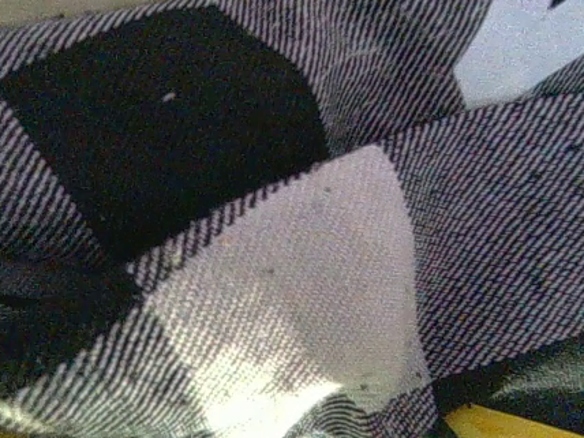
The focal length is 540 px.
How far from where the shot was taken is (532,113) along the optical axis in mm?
84

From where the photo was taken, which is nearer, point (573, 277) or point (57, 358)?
point (57, 358)

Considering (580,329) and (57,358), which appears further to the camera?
(580,329)

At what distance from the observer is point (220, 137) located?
0.254 feet

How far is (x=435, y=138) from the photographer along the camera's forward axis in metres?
0.081

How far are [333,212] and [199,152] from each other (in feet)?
0.069

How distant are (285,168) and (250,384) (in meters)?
0.032

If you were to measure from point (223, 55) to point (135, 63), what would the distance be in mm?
13

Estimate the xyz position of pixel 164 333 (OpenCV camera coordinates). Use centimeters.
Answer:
(-1.6, 1.4, 6.5)

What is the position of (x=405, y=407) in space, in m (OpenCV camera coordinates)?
(0.017, 0.029, 0.083)

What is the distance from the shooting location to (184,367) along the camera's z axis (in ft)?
0.218

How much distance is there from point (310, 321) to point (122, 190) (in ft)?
0.104

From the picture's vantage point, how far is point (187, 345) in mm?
66

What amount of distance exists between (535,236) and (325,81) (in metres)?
0.039

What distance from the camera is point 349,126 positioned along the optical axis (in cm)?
8.4

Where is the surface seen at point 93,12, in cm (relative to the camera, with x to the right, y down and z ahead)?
(-3.0, -3.1, 7.9)

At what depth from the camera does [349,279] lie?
75 mm

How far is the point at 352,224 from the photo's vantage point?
0.247 ft

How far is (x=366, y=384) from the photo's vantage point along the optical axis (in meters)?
0.079
